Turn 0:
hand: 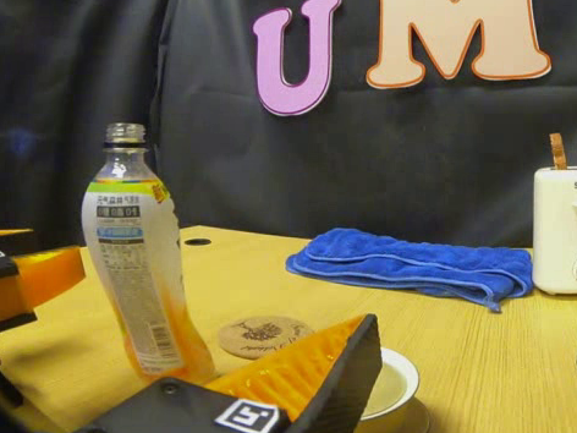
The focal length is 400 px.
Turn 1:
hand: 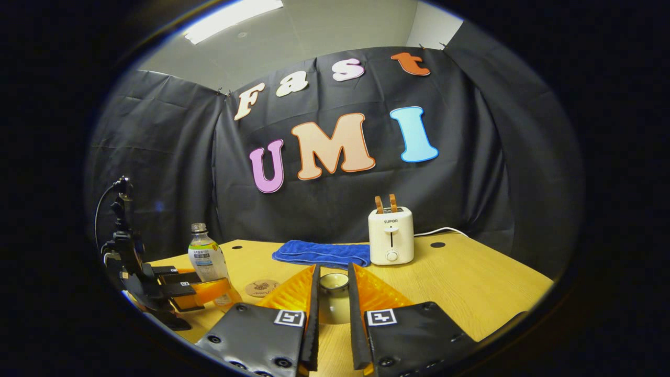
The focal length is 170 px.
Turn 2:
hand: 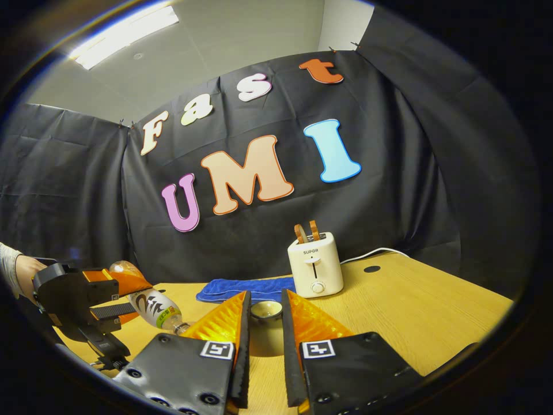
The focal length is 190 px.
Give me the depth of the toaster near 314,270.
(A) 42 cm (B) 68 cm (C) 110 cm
A
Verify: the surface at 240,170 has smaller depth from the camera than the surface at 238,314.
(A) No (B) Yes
A
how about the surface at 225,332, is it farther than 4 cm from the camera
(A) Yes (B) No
A
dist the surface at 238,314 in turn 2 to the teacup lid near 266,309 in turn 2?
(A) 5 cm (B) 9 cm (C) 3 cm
C
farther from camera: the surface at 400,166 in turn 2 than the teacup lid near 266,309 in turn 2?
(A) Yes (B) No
A
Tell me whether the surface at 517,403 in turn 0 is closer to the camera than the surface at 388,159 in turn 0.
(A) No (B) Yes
B
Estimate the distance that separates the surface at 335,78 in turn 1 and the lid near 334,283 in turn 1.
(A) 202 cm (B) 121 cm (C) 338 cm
B
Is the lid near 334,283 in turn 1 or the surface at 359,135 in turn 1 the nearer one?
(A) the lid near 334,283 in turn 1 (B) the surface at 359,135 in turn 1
A
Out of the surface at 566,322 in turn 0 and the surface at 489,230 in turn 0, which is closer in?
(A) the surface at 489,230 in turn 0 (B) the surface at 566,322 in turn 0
B
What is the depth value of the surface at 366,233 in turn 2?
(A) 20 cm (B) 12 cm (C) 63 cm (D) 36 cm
C
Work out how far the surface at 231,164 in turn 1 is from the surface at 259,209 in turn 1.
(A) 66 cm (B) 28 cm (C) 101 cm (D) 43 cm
D
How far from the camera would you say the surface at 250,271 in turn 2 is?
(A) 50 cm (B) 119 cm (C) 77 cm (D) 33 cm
C
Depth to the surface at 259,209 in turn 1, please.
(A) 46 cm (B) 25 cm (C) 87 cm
C
